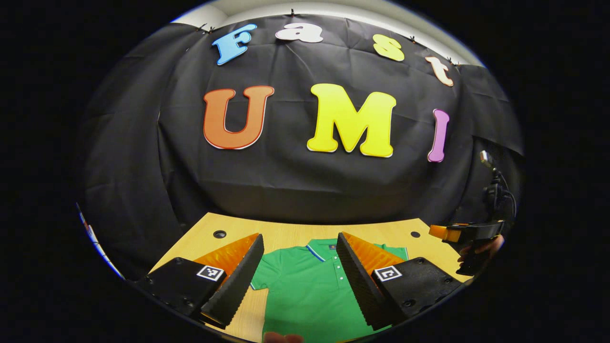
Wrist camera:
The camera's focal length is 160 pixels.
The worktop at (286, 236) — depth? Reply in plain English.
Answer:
The worktop at (286, 236) is at a depth of 50.0 centimetres.
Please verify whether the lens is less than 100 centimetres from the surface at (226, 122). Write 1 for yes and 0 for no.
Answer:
1
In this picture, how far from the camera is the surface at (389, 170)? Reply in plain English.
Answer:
From where the picture was taken, the surface at (389, 170) is about 53.1 centimetres away.
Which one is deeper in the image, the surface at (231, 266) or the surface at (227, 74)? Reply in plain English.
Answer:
Between the surface at (227, 74) and the surface at (231, 266), the more distant from the lens is the surface at (227, 74).
